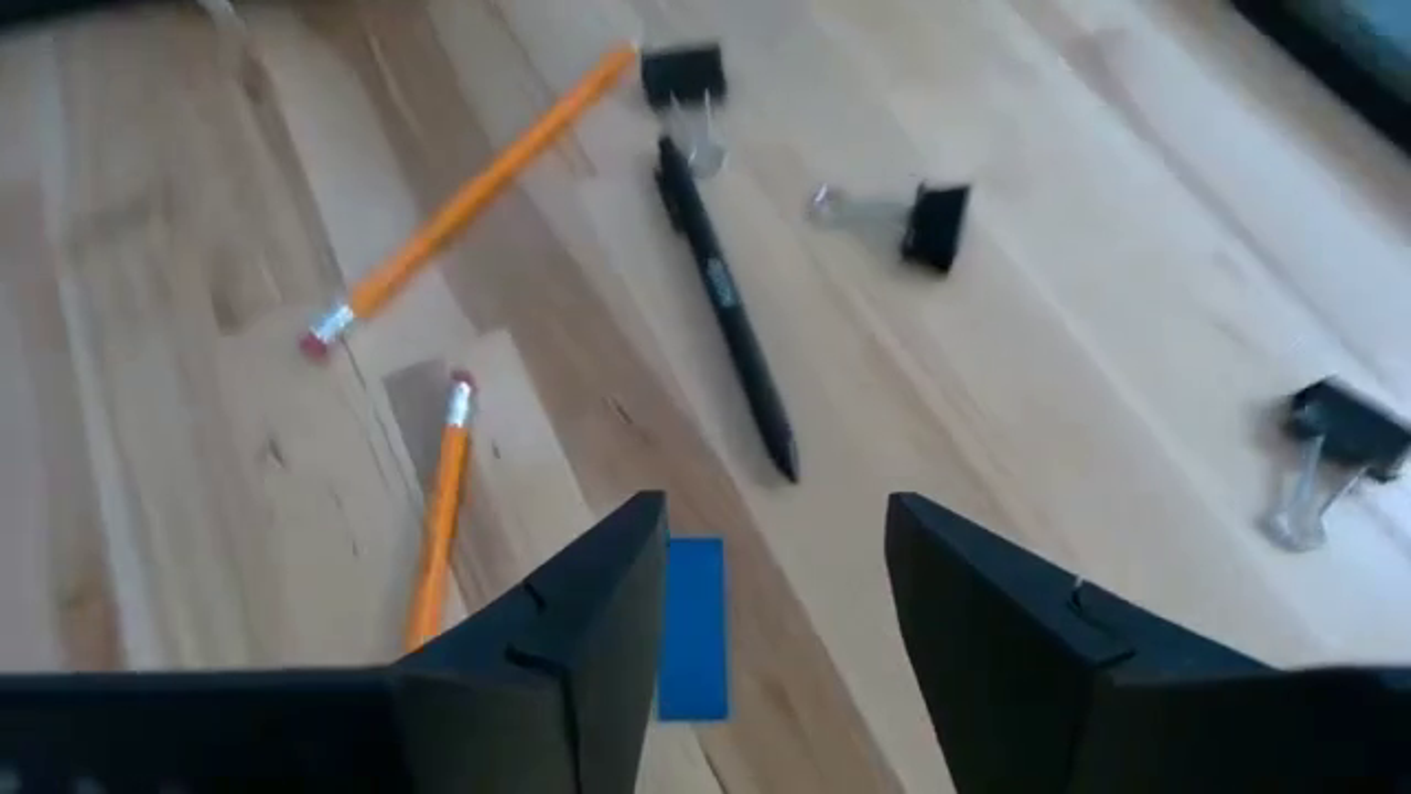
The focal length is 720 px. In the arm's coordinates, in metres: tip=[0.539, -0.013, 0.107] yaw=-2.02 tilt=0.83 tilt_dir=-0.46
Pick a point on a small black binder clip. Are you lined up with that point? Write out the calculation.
Small black binder clip: pixel (1350, 433)
Where the gripper would land if it went straight down: (751, 635)
Offset right in the image ≈ 0.200 m
Offset up in the image ≈ 0.063 m
Image right, in the arm's axes = (cos(yaw), sin(yaw)) = (cos(-2.02), sin(-2.02)) = (-0.434, -0.901)
Image up, in the arm's axes = (-sin(yaw), cos(yaw)) = (0.901, -0.434)
Move = offset right × image right + offset up × image up = 0.200 × (-0.434, -0.901) + 0.063 × (0.901, -0.434) = (-0.030, -0.208) m
Target = tip + move = (0.539, -0.013) + (-0.030, -0.208) = (0.509, -0.221) m
Distance to move = √((-0.030)² + (-0.208)²) = 0.210 m
Lined up (within 0.02 m)? 0.210 ≥ 0.02, so no
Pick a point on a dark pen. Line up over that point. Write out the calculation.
Dark pen: pixel (684, 201)
Where the gripper would land if it went straight down: (751, 635)
Offset right in the image ≈ -0.023 m
Offset up in the image ≈ 0.153 m
Image right, in the arm's axes = (cos(yaw), sin(yaw)) = (cos(-2.02), sin(-2.02)) = (-0.434, -0.901)
Image up, in the arm's axes = (-sin(yaw), cos(yaw)) = (0.901, -0.434)
Move = offset right × image right + offset up × image up = -0.023 × (-0.434, -0.901) + 0.153 × (0.901, -0.434) = (0.148, -0.046) m
Target = tip + move = (0.539, -0.013) + (0.148, -0.046) = (0.687, -0.059) m
Distance to move = √(0.148² + (-0.046)²) = 0.155 m
Already lined up (within 0.02 m)? 0.155 ≥ 0.02, so no
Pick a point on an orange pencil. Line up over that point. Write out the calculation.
Orange pencil: pixel (375, 290)
Where the gripper would land if it went straight down: (751, 635)
Offset right in the image ≈ -0.130 m
Offset up in the image ≈ 0.114 m
Image right, in the arm's axes = (cos(yaw), sin(yaw)) = (cos(-2.02), sin(-2.02)) = (-0.434, -0.901)
Image up, in the arm's axes = (-sin(yaw), cos(yaw)) = (0.901, -0.434)
Move = offset right × image right + offset up × image up = -0.130 × (-0.434, -0.901) + 0.114 × (0.901, -0.434) = (0.159, 0.068) m
Target = tip + move = (0.539, -0.013) + (0.159, 0.068) = (0.698, 0.055) m
Distance to move = √(0.159² + 0.068²) = 0.173 m
Already lined up (within 0.02 m)? 0.173 ≥ 0.02, so no
